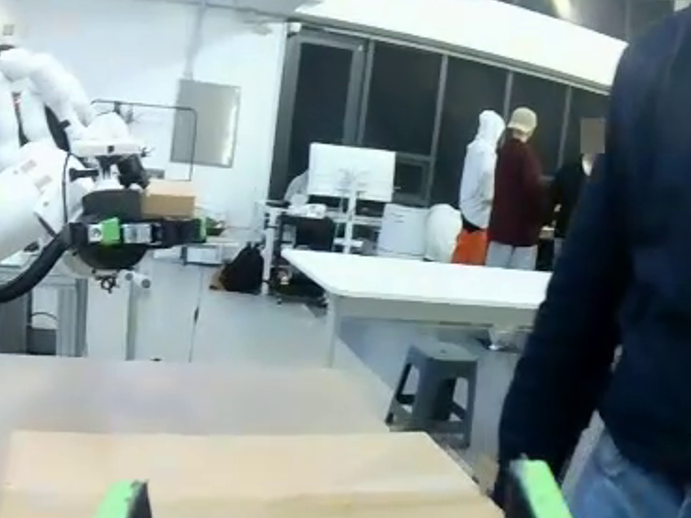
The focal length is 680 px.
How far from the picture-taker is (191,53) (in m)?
4.640

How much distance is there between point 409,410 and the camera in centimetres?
280.1

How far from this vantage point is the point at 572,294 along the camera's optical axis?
0.589 m

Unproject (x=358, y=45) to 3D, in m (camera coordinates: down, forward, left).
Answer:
(-1.614, 4.976, -0.109)

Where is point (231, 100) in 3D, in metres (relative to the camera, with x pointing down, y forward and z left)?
(-1.154, 4.774, 0.815)

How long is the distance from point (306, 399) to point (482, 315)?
0.989 metres

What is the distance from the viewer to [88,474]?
42.0 centimetres

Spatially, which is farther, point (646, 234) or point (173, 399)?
point (173, 399)

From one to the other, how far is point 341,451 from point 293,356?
306.2 cm

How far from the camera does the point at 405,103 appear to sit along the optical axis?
5146 millimetres

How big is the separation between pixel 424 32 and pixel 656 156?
4.879 meters

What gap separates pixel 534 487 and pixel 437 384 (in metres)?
2.587

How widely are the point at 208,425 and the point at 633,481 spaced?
47.8 cm

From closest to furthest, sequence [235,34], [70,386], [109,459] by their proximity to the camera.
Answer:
[109,459] < [70,386] < [235,34]

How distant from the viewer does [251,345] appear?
3633 millimetres

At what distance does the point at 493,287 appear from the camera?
2092 mm

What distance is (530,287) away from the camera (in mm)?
2198

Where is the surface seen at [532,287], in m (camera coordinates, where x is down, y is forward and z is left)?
(0.090, 2.208, -0.624)

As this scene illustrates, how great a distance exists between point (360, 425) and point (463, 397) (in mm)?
2147

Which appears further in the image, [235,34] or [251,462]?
[235,34]

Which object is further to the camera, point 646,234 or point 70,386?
point 70,386

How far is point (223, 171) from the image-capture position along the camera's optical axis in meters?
4.852

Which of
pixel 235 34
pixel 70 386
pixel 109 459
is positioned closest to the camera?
pixel 109 459
